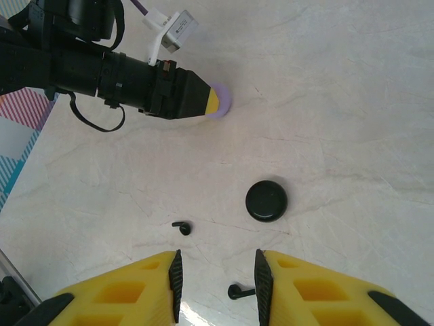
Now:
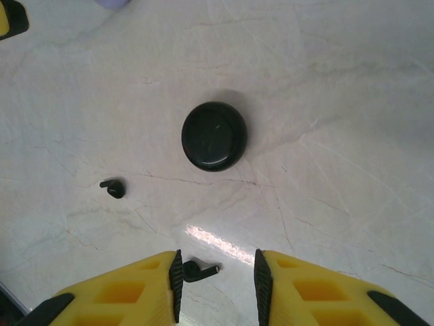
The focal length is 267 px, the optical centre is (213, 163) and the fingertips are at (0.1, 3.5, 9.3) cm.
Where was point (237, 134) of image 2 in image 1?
[282, 200]
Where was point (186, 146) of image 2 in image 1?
[248, 203]
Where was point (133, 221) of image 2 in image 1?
[192, 253]
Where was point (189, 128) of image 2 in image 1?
[252, 193]
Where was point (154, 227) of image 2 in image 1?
[209, 259]
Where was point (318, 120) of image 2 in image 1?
[330, 200]
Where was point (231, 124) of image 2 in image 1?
[279, 194]
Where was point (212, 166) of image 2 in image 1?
[264, 217]
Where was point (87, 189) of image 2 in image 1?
[157, 227]
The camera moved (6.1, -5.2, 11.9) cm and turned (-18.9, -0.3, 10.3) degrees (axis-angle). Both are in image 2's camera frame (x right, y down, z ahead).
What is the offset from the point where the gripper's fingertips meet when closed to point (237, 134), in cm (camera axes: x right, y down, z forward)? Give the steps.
Same point in image 1: (282, 200)
Lens distortion: small
Corrected for the turn = (282, 200) rotated by (18.9, 0.3, -10.3) degrees = (282, 98)
Shift in x = 282 - 237 = 45 px
Pixels from centre = 282 - 213 = 69 px
Depth = (focal length × move right - pixels from centre × move ahead) / shift = (267 × 6.1 - 69 × 11.9) / 45 = (1628.7 - 821.1) / 45 = 807.6 / 45 = 17.9 cm
Right of the camera = (x - centre x) × depth / focal length = (237 - 213) × 17.9 / 267 = 1.6 cm
Down from the camera = (y - centre y) × depth / focal length = (134 - 163) × 17.9 / 267 = -1.9 cm
From the fingertips = (right, down, depth) - fingertips = (1.6, -1.9, 17.9) - (0.1, 3.5, 9.3) = (1.5, -5.4, 8.6) cm
Between the fingers? no
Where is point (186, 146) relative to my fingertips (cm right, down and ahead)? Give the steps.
Same point in image 1: (248, 203)
Lens distortion: small
Corrected for the turn = (248, 203) rotated by (18.9, 0.3, -10.3) degrees = (248, 107)
Shift in x = 248 - 186 = 62 px
Pixels from centre = 248 - 213 = 35 px
Depth = (focal length × move right - pixels from centre × move ahead) / shift = (267 × 6.1 - 35 × 11.9) / 62 = (1628.7 - 416.5) / 62 = 1212.2 / 62 = 19.6 cm
Right of the camera = (x - centre x) × depth / focal length = (186 - 213) × 19.6 / 267 = -2.0 cm
Down from the camera = (y - centre y) × depth / focal length = (146 - 163) × 19.6 / 267 = -1.2 cm
From the fingertips = (right, down, depth) - fingertips = (-2.0, -1.2, 19.6) - (0.1, 3.5, 9.3) = (-2.1, -4.7, 10.3) cm
Between the fingers? no
